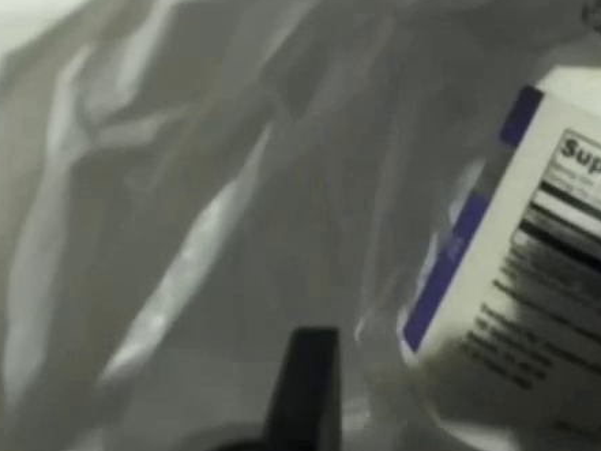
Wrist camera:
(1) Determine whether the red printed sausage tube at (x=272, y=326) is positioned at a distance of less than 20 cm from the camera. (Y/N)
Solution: red printed sausage tube not found
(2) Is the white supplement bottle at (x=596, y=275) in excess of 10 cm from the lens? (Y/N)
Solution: Y
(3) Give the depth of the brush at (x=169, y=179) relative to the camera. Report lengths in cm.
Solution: not in this picture
